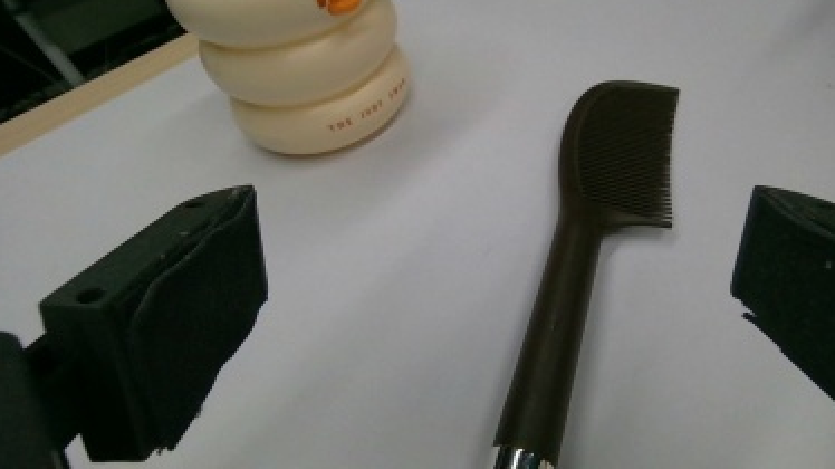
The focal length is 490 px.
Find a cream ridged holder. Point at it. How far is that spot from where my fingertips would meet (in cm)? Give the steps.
Where the fingertips would meet: pixel (505, 233), depth ~ 11.4 cm
Cream ridged holder: pixel (282, 3), depth ~ 20.0 cm
Forward = object depth - fingertip depth = 20.0 - 11.4 = 8.6 cm
Right of the fingertips ~ -8.5 cm
Down from the fingertips ~ -8.9 cm
Distance = sqrt(forward**2 + right**2 + down**2) = sqrt(8.6**2 + (-8.5)**2 + (-8.9)**2) = 15.0 cm
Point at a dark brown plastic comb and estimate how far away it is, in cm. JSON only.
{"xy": [617, 135], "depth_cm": 23.3}
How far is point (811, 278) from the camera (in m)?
0.07
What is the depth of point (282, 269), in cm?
20.9
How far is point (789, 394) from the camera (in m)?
0.15
